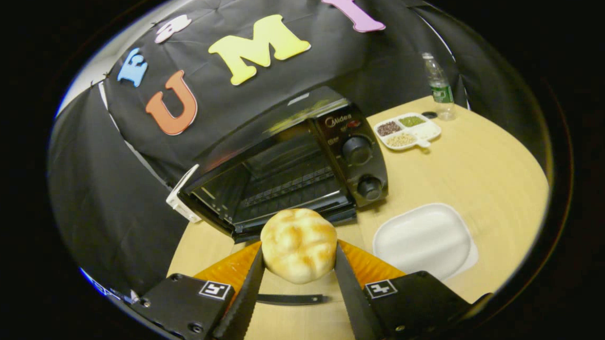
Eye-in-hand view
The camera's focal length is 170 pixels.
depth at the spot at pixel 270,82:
0.548 meters.
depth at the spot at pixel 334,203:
0.274 meters.
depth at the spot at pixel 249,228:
0.306 meters.
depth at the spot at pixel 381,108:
0.584 meters.
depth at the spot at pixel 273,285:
0.226 meters.
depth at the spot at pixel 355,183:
0.238 meters.
